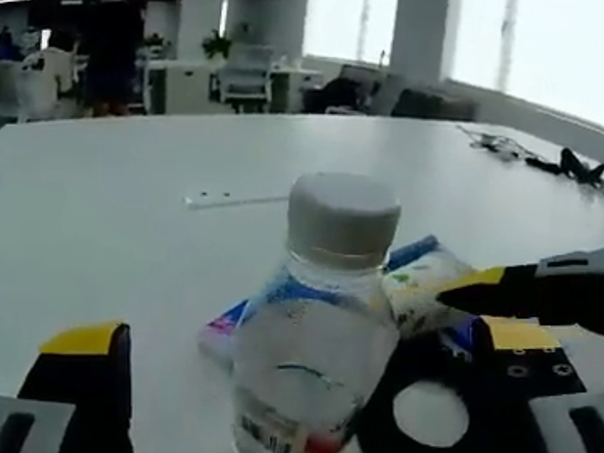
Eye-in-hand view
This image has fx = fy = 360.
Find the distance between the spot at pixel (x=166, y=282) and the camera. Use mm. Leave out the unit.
318
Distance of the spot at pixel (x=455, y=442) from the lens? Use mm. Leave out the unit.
194
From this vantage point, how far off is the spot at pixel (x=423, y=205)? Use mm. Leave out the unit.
559
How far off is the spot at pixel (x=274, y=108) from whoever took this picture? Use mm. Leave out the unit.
3371
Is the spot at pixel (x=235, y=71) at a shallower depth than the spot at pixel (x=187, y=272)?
No.
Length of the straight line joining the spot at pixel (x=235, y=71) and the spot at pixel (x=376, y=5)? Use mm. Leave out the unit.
1636
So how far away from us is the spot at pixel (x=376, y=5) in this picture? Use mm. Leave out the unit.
3093
